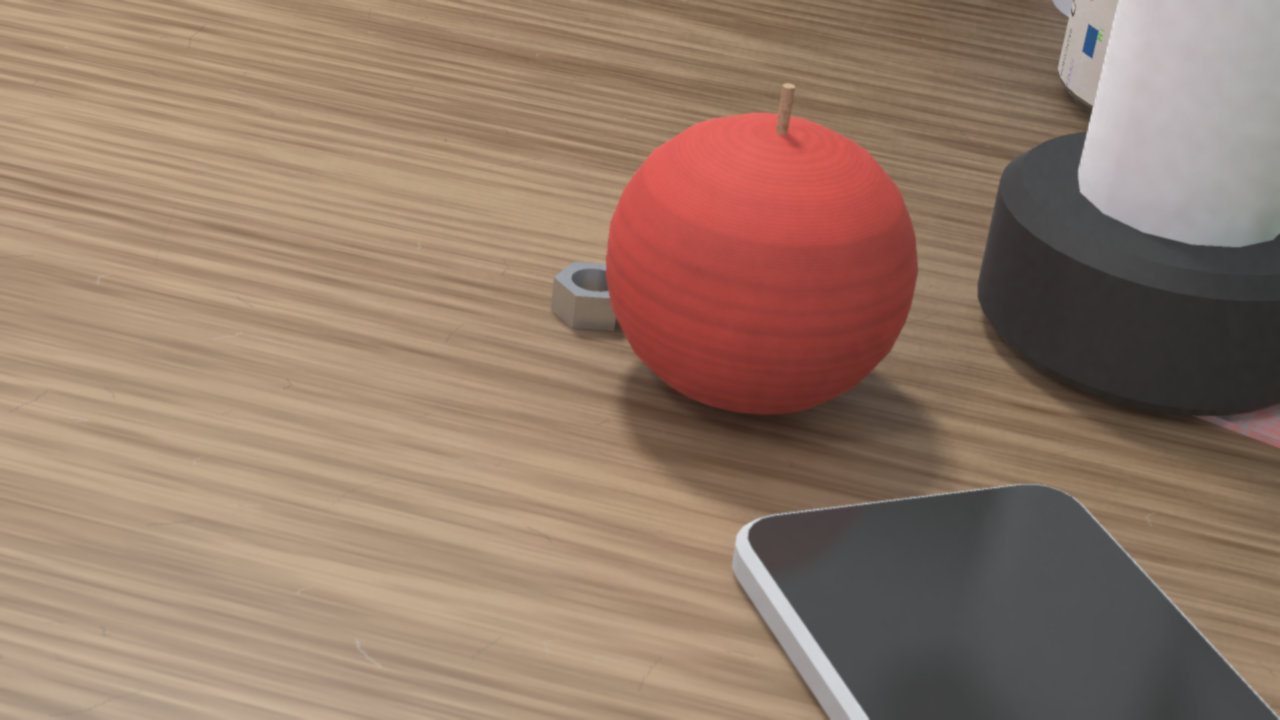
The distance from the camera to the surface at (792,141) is 42.8 cm.
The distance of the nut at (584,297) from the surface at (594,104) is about 12.6 cm.
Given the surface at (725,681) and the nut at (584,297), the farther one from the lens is the nut at (584,297).
